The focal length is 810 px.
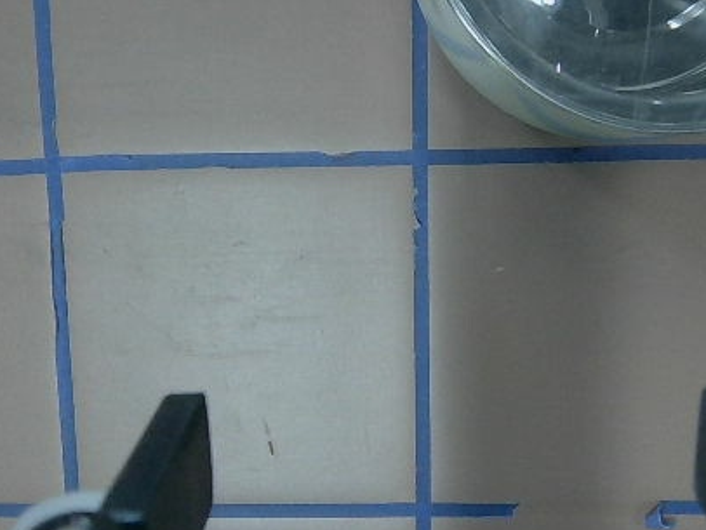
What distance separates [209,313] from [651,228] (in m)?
0.29

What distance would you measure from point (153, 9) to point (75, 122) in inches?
3.48

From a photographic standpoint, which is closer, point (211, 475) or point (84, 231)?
point (211, 475)

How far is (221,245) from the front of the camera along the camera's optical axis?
53.2 centimetres

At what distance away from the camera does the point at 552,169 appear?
1.661 ft

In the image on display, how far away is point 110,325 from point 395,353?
18.8cm

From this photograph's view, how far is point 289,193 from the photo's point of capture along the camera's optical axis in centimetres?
52.3

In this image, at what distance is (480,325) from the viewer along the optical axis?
52.7 cm

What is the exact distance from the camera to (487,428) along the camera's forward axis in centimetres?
53.8

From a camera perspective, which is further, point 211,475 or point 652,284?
point 652,284

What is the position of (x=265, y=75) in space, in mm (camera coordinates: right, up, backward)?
(-55, 120, -511)

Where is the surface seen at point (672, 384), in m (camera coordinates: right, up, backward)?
(0.207, -0.078, -0.523)

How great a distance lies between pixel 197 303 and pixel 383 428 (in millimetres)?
147

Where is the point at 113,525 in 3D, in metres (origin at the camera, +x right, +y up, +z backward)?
(-0.031, -0.034, -0.109)

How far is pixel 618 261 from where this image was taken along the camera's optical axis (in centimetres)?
51.3

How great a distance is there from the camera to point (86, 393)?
0.56 m

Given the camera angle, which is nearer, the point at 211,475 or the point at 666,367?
the point at 211,475

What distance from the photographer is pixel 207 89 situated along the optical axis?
1.692 feet

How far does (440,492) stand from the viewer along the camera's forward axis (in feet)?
1.80

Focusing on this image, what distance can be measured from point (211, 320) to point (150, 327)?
4.1 cm

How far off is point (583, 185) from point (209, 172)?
238 millimetres
